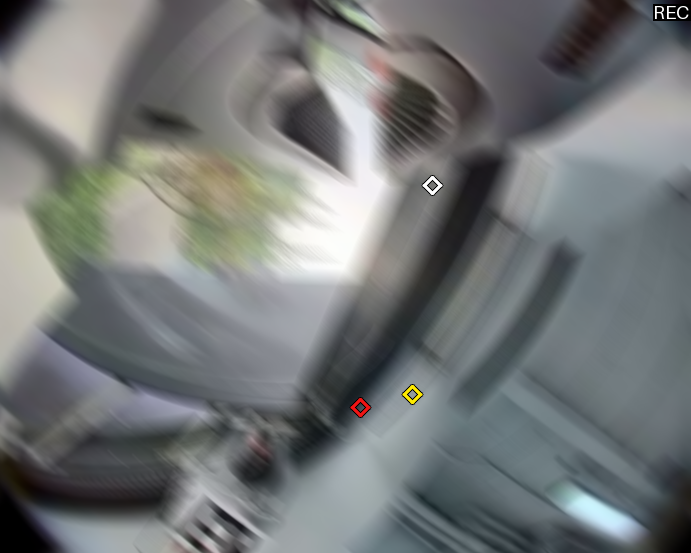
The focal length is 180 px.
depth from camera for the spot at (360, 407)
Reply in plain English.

Somewhere near 318mm.

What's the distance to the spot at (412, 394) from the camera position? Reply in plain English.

That's 607mm.

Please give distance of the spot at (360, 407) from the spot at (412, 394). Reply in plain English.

Roughly 420mm.

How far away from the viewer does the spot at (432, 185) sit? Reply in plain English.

Somewhere near 201mm.

